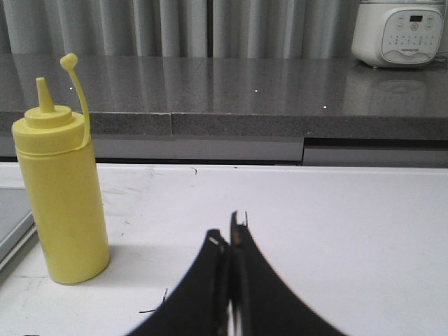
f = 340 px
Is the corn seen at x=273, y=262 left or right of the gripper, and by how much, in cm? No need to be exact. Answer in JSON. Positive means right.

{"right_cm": null}

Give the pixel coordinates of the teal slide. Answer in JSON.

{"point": null}

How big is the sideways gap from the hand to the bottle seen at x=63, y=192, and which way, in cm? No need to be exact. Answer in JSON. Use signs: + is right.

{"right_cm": -14}

